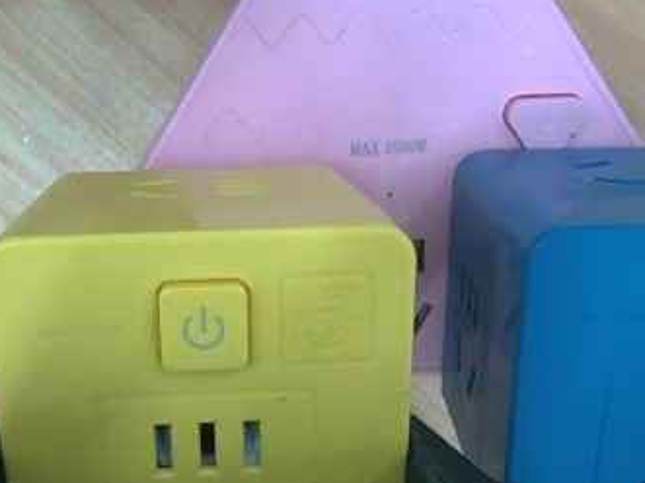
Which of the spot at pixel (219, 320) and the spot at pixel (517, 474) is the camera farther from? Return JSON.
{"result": "spot at pixel (517, 474)"}
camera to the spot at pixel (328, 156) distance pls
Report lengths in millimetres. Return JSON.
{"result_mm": 185}
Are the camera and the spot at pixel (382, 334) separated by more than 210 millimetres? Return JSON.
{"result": false}
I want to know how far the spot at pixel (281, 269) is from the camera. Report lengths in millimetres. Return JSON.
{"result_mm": 114}
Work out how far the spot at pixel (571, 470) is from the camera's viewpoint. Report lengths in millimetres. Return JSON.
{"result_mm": 134}
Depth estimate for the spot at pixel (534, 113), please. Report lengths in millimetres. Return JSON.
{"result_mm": 181}
